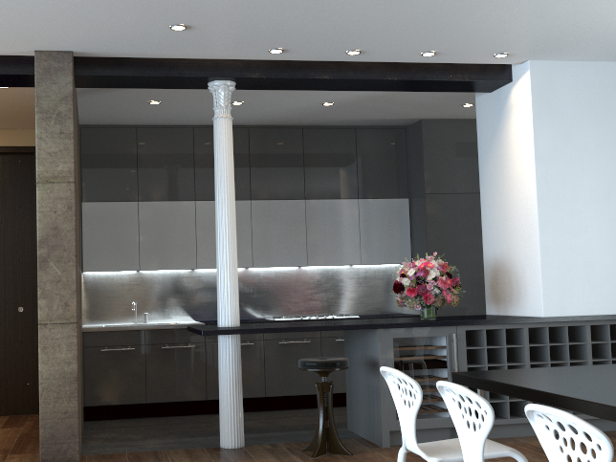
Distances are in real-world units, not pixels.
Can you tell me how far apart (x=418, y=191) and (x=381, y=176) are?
1.49 feet

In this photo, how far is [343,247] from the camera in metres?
9.27

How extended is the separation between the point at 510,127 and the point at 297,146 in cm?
265

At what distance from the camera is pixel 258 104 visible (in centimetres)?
814

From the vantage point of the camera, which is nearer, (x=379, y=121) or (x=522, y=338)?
(x=522, y=338)

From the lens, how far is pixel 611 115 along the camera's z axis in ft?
23.4

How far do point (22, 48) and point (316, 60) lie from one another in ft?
7.51

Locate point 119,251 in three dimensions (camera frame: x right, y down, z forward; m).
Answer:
(-1.96, 0.21, 8.67)

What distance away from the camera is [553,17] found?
5901mm

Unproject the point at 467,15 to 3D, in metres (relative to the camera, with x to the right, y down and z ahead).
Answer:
(1.06, -1.43, 5.75)

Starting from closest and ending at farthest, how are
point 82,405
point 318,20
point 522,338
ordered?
point 318,20
point 522,338
point 82,405

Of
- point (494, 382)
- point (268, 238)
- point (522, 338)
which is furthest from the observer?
point (268, 238)

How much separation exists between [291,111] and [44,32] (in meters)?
3.32

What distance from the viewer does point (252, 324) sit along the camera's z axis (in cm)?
696

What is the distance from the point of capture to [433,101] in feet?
27.5

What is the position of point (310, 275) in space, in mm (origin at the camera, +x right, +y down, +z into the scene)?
(23, 493, 9542)

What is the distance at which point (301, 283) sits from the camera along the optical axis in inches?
374

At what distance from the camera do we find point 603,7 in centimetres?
573

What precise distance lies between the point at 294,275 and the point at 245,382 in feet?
4.96

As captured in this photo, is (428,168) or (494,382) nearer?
(494,382)

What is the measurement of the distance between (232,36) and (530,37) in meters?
2.19

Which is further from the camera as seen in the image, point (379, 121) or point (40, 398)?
point (379, 121)

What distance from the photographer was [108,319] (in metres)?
8.95
